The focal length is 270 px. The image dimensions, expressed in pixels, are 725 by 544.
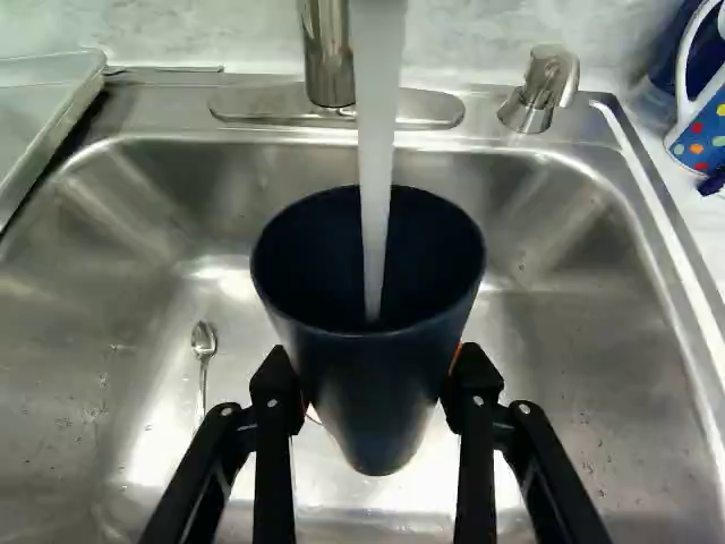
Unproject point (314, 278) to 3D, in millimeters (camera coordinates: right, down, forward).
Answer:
(-32, -3, 143)

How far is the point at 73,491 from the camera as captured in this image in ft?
0.872

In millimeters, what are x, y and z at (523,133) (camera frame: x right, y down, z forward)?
(153, -155, 274)

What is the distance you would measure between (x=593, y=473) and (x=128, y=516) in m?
0.498

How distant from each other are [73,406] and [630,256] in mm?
554

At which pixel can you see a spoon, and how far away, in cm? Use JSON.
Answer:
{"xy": [204, 346], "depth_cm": 37.8}

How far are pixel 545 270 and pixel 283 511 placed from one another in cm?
34.6

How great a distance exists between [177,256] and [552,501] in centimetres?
46.0

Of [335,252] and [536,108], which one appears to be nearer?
[335,252]

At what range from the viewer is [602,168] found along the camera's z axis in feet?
0.835

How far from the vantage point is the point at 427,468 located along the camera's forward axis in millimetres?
336

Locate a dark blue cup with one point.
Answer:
(381, 379)

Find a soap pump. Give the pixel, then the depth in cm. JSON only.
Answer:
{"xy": [542, 92], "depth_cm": 24.7}

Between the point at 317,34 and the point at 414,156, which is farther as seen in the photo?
the point at 414,156

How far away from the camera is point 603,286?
25.0 centimetres

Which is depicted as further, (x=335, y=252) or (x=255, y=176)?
(x=255, y=176)

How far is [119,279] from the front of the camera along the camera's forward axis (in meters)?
0.310

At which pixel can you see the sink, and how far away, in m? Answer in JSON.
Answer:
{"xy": [568, 374], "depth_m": 0.287}

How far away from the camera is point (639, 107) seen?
0.945ft

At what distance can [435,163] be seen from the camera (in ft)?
0.911

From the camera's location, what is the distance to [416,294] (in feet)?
0.486
